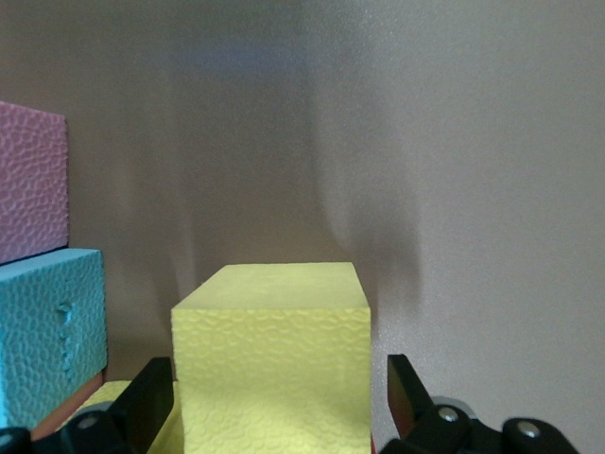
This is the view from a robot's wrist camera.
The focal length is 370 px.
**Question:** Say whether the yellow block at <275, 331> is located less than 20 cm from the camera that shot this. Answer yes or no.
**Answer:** Yes

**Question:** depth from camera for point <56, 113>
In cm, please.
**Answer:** Approximately 17 cm.

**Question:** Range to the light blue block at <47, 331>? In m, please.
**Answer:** Maybe 0.14 m.

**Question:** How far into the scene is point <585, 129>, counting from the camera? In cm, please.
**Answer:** 16 cm, roughly.

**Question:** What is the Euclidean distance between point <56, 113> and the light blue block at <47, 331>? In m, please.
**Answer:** The distance is about 0.10 m.

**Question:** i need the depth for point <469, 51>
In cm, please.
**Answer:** Depth: 16 cm.

